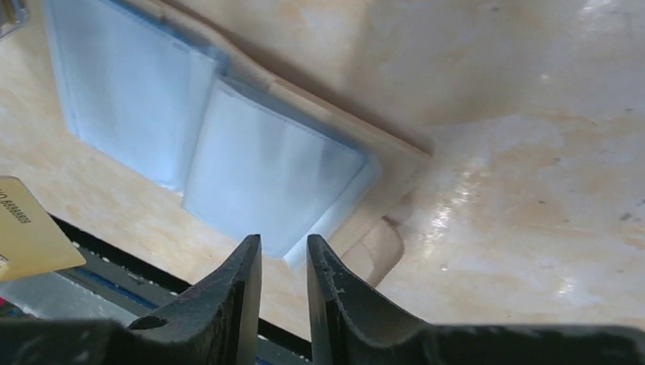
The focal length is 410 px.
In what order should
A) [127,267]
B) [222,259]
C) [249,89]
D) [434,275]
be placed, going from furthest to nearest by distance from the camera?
[127,267], [222,259], [434,275], [249,89]

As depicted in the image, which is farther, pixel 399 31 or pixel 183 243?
pixel 183 243

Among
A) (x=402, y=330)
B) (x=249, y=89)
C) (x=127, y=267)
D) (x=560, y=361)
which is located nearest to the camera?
(x=560, y=361)

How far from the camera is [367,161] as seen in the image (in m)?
0.137

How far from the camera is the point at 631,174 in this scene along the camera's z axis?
11.5 centimetres

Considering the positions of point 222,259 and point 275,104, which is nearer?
point 275,104

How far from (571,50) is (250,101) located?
0.285 ft

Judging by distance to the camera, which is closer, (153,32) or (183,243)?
(153,32)

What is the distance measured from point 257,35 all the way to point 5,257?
117mm

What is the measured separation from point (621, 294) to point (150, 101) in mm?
187

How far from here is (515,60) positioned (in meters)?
0.104

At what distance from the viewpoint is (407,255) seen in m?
0.180

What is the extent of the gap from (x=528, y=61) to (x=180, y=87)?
0.362 ft

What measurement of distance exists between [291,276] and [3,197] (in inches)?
6.22

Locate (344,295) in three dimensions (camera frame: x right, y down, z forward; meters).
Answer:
(0.005, 0.025, 0.089)

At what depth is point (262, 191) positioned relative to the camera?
16.3cm

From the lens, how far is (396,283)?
199mm

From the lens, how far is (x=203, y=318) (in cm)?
7.3

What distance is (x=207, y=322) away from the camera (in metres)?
0.070

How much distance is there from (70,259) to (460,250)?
6.11 inches

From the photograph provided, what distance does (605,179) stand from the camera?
0.390ft

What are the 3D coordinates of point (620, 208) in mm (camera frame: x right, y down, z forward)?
(87, 8, 124)

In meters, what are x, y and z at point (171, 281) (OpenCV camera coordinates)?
(-0.130, 0.085, 0.337)
